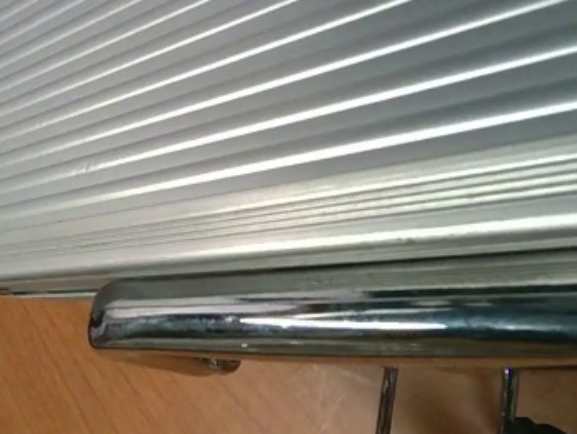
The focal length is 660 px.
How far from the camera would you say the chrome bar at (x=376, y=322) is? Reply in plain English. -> From the lens, the chrome bar at (x=376, y=322) is about 0.070 metres away.
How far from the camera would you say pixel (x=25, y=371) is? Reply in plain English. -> From the lens, pixel (x=25, y=371) is about 0.201 metres away.
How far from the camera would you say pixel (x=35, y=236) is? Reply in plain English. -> From the lens, pixel (x=35, y=236) is about 0.096 metres away.
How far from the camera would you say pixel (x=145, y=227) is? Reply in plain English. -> From the lens, pixel (x=145, y=227) is about 0.085 metres away.
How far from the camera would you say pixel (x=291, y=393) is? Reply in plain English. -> From the lens, pixel (x=291, y=393) is about 0.143 metres away.
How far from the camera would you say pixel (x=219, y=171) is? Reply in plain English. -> From the lens, pixel (x=219, y=171) is about 0.081 metres away.
